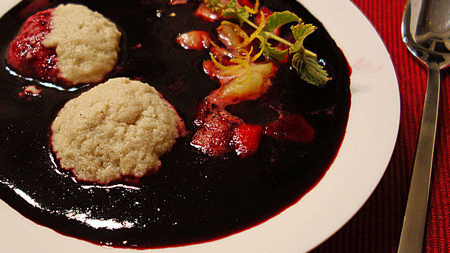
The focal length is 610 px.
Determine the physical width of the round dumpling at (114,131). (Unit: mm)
Just about 55 mm.

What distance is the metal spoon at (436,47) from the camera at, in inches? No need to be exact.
Its depth is about 13 in.

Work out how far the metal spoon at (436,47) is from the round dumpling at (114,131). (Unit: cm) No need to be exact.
roughly 18 cm

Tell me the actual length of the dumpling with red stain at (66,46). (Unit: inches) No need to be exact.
About 2 in, I think.

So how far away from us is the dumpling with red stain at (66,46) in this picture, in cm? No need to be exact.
The depth is 29 cm.

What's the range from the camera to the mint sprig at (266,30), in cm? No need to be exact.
29 cm.

